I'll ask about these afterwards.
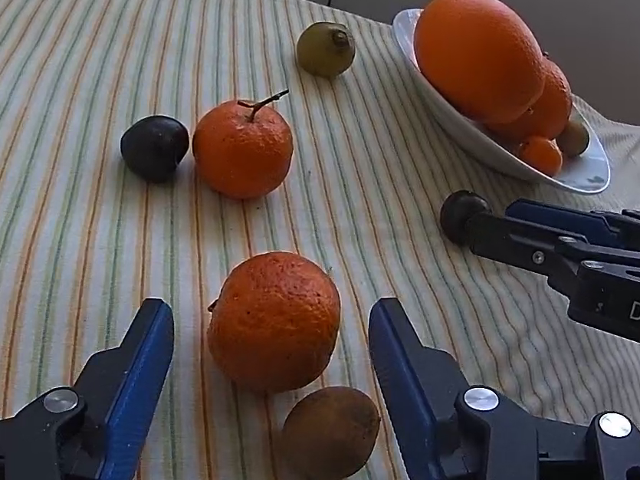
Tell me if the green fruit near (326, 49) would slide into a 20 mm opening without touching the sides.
no
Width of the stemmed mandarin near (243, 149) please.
36 mm
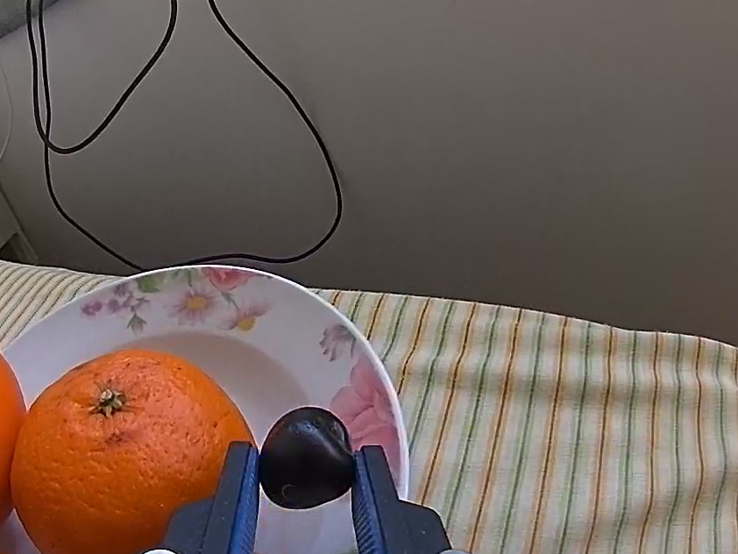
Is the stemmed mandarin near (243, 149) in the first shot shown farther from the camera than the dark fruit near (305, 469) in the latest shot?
yes
